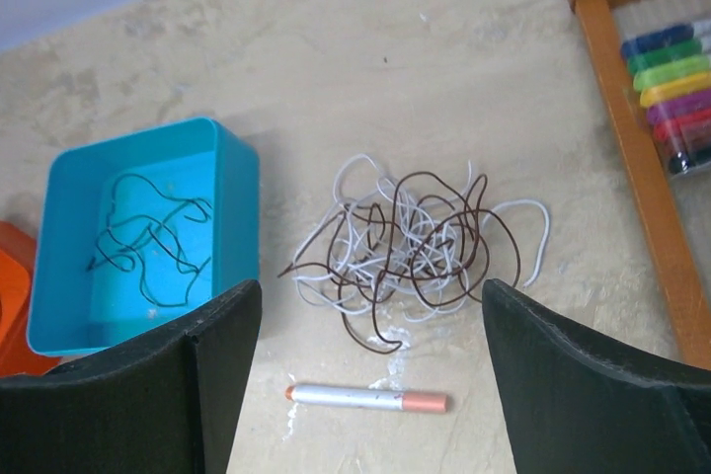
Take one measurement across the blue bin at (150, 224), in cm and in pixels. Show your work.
True span ≈ 19.9 cm
Opposite edges: (36, 262), (258, 204)
Span in the image = sqrt((258 - 36)^2 + (262 - 204)^2) = 229 px
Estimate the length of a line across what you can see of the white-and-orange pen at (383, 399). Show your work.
True span ≈ 12.2 cm
Opposite edges: (285, 392), (446, 404)
Span in the image = sqrt((446 - 285)^2 + (404 - 392)^2) = 161 px
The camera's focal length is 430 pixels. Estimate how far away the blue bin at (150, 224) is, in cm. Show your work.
Distance = focal length * true span / span in the image = 430 * 19.9 / 229 = 37.4 cm
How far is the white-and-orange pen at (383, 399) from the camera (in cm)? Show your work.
Distance = focal length * true span / span in the image = 430 * 12.2 / 161 = 32.6 cm
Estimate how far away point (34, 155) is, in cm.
48.8
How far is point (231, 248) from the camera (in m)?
0.337
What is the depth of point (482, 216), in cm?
32.6
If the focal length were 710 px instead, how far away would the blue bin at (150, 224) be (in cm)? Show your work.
Distance = focal length * true span / span in the image = 710 * 19.9 / 229 = 61.7 cm
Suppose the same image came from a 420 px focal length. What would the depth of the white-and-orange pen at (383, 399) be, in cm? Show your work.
Distance = focal length * true span / span in the image = 420 * 12.2 / 161 = 31.8 cm
